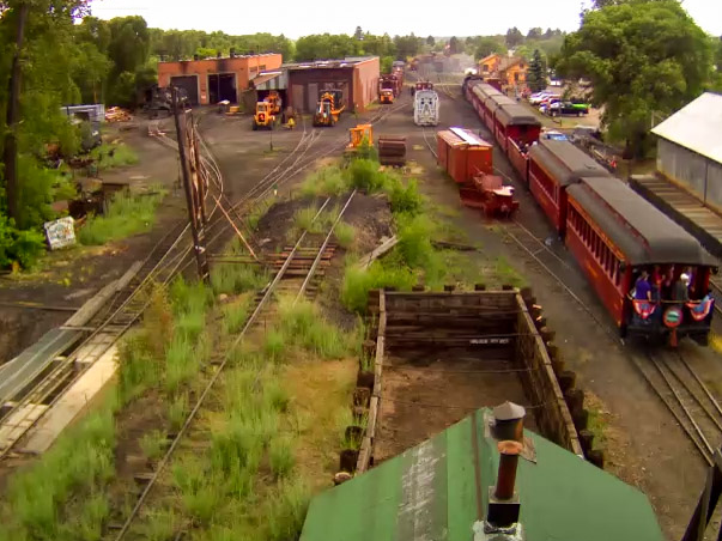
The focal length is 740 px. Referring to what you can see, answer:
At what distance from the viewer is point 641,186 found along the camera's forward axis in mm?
28282

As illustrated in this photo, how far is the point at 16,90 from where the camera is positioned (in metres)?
21.2

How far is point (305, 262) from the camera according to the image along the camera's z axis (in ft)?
61.6

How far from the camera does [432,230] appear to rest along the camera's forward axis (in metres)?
23.2

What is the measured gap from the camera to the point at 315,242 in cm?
2039

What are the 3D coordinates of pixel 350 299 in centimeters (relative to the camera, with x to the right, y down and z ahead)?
(-23, 63, 1598)

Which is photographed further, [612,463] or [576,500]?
[612,463]

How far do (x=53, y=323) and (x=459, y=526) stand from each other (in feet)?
49.9

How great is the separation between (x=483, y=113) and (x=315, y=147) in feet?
41.2

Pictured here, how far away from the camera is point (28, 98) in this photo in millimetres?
21926

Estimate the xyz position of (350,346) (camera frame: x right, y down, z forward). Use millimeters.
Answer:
(-205, 1446, 14051)

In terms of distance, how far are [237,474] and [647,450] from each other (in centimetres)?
621

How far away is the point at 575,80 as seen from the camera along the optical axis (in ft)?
122

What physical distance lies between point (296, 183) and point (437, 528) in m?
26.5

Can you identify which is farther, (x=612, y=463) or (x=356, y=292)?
(x=356, y=292)

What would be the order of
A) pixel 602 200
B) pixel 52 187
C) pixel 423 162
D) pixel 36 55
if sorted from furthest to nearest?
pixel 423 162 → pixel 52 187 → pixel 36 55 → pixel 602 200

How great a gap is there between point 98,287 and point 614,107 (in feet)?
86.4

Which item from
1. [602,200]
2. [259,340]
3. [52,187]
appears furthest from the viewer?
[52,187]

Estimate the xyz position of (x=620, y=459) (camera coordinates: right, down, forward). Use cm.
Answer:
(389, 283, 1107)

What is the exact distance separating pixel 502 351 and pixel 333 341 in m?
3.16

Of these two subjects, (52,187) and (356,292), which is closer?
(356,292)

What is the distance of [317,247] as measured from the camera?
19.9 m

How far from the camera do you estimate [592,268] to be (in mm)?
17442
